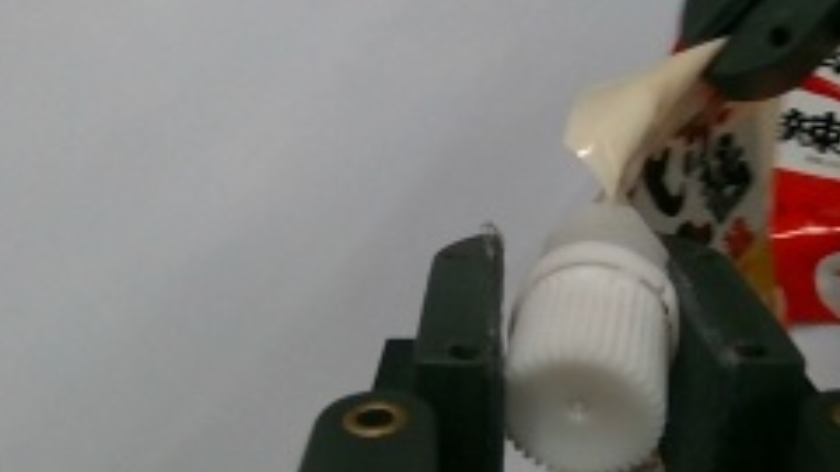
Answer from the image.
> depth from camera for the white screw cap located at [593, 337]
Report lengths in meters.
approx. 0.085 meters
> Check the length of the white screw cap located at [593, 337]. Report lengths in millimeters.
approx. 35 millimeters
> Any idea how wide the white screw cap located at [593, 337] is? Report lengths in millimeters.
approx. 19 millimeters
